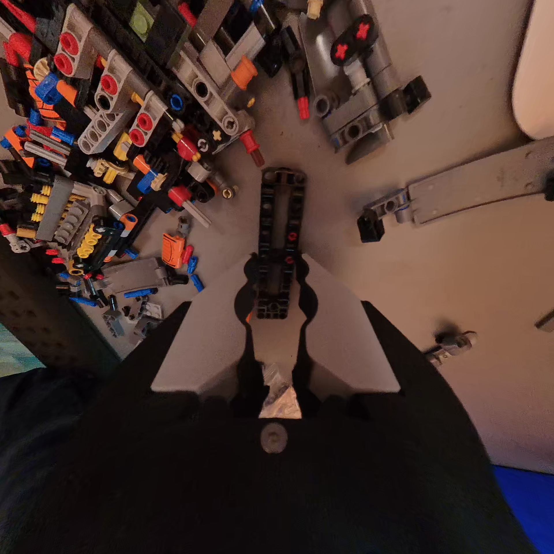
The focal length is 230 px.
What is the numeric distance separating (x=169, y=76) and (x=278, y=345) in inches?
7.29

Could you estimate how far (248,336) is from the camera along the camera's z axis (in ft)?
0.26

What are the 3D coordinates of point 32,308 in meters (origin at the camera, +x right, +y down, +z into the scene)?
(-0.224, 0.028, 0.213)

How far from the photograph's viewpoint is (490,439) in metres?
0.21

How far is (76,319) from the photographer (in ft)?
0.75

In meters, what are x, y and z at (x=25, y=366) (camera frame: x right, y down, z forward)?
(-2.014, 0.721, 1.864)

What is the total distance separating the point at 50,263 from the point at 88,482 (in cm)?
22.4

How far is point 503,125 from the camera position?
0.10 meters

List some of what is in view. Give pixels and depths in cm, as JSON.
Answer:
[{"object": "grey curved panel", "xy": [467, 192], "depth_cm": 11.6}]

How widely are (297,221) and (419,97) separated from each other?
7.4 cm

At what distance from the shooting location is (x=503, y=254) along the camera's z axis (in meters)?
0.13

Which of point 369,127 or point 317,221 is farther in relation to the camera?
point 317,221

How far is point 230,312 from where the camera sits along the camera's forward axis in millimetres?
87

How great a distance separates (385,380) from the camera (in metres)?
0.07

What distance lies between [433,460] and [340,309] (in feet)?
0.16

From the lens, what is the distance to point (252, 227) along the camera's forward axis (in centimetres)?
15.2

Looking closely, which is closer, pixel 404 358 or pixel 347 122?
pixel 404 358

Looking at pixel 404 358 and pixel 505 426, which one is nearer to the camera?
pixel 404 358
